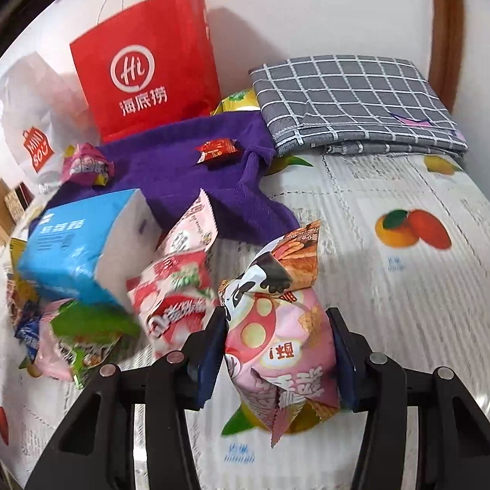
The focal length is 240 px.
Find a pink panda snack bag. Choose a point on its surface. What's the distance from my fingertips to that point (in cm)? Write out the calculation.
Where the fingertips would meet: at (279, 318), depth: about 12.9 cm
Pink panda snack bag: at (280, 337), depth: about 8.1 cm
Ahead = object depth - fingertip depth = 8.1 - 12.9 = -4.8 cm
Right of the fingertips: about 0.0 cm
Down from the fingertips: about -0.6 cm
Straight-line distance = sqrt(ahead^2 + right^2 + down^2) = sqrt((-4.8)^2 + 0.0^2 + (-0.6)^2) = 4.8 cm
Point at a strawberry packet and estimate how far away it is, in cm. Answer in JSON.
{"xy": [173, 299], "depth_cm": 13.6}
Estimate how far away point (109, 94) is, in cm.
25.3
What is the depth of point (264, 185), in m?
0.239
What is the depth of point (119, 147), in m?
0.324
